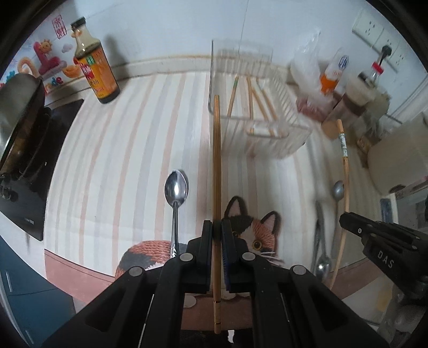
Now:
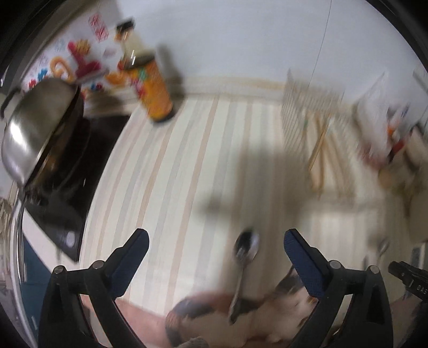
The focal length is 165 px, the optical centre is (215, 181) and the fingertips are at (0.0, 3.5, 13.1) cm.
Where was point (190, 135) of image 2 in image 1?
[129, 106]
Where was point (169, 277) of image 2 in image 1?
[112, 231]
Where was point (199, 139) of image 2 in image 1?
[137, 108]
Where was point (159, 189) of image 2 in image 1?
[103, 153]
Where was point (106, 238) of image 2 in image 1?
[62, 209]
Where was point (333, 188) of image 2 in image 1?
[265, 132]
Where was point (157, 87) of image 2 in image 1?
[102, 70]
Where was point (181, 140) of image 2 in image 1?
[122, 111]
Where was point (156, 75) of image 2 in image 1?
[101, 60]
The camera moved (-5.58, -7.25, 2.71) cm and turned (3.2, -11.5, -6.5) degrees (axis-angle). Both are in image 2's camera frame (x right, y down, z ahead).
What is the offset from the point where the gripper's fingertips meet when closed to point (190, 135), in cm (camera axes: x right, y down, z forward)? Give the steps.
Match in image 1: (129, 106)
Lens distortion: too large to triangulate
Estimated depth ~ 31.6 cm
Right of the camera ~ -5.1 cm
Down from the camera ~ -9.1 cm
From the fingertips = (right, down, depth) - fingertips = (-5.1, -9.1, 31.6) - (0.0, 3.5, 13.1) = (-5.1, -12.6, 18.5) cm
Would closing now pinch that exact spot? no
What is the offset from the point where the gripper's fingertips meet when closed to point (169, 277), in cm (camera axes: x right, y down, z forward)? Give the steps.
Match in image 1: (112, 231)
Lens distortion: too large to triangulate
Estimated depth ~ 21.5 cm
Right of the camera ~ -7.1 cm
Down from the camera ~ 14.7 cm
From the fingertips = (right, down, depth) - fingertips = (-7.1, 14.7, 21.5) - (0.0, 3.5, 13.1) = (-7.1, 11.2, 8.4) cm
Would closing now pinch that exact spot? no
